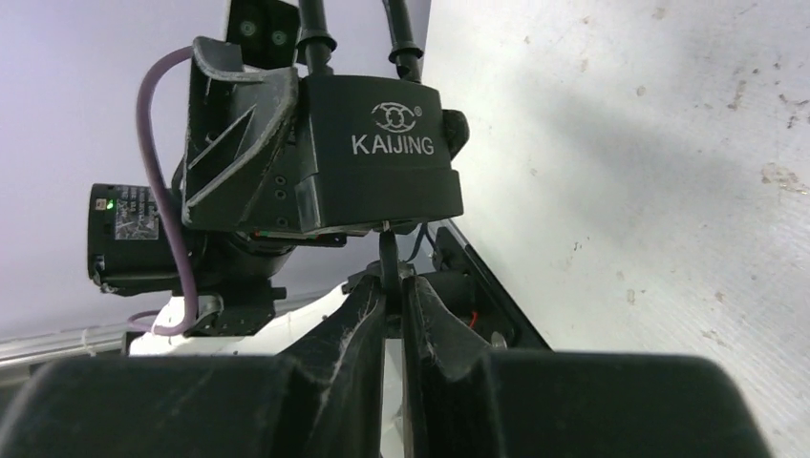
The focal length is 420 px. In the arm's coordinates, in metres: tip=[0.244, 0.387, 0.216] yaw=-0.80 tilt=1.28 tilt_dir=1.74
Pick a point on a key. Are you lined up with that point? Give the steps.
Key: pixel (387, 250)
Where the gripper would land if lowered straight down: (761, 223)
Gap right in the picture ≈ 0.009 m (measured in the arm's xy plane; from this camera angle, the point appears left of the landing spot)
Gap up in the picture ≈ 0.015 m (measured in the arm's xy plane; from this camera angle, the point appears below the landing spot)
Picture right, in the arm's axes = (cos(yaw), sin(yaw)) = (cos(-0.80), sin(-0.80)) = (0.697, -0.717)
Picture up, in the arm's axes = (-sin(yaw), cos(yaw)) = (0.717, 0.697)
Move = gap right × picture right + gap up × picture up = 0.009 × (0.697, -0.717) + 0.015 × (0.717, 0.697) = (0.017, 0.004) m
New position = tip + move = (0.244, 0.387) + (0.017, 0.004) = (0.261, 0.391) m
Distance to move = √(0.017² + 0.004²) = 0.017 m
Lined up (within 0.02 m)? 0.017 < 0.02, so yes
